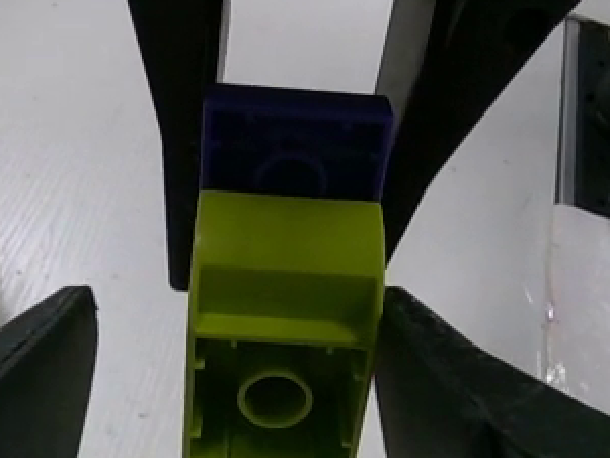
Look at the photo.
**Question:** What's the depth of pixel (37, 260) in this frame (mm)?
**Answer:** 439

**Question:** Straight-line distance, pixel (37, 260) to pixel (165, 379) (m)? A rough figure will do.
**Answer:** 0.10

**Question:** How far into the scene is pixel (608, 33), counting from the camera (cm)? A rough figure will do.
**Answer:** 66

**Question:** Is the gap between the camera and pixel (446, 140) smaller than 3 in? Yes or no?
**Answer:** No.

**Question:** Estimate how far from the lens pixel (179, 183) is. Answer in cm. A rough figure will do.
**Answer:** 15

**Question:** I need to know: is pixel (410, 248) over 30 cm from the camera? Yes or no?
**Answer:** Yes.

